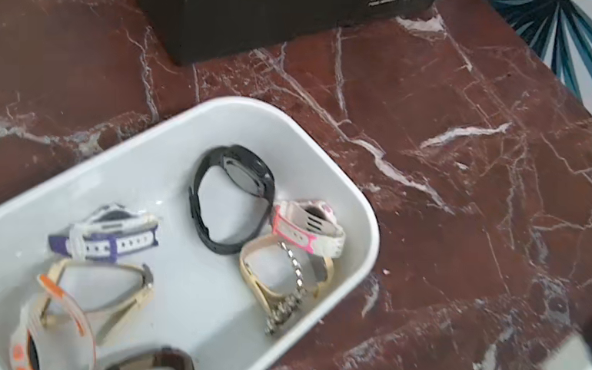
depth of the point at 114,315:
34 cm
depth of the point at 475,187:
50 cm
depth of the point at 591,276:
48 cm
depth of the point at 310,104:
51 cm
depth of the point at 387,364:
38 cm
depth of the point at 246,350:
35 cm
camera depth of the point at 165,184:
40 cm
